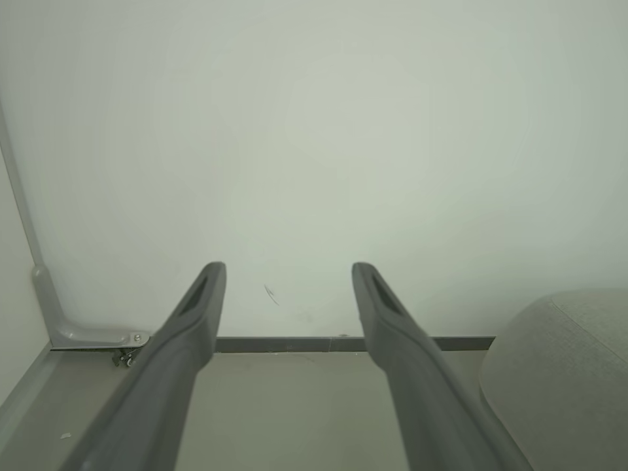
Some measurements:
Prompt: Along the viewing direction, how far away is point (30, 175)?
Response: 58.6 centimeters

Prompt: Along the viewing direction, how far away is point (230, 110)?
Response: 60.0 centimeters

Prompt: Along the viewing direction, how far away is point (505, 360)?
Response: 58.8 centimeters

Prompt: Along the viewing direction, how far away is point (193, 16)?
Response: 53.4 centimeters

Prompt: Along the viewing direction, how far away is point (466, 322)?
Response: 88.2 centimeters

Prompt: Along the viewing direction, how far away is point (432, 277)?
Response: 80.8 centimeters

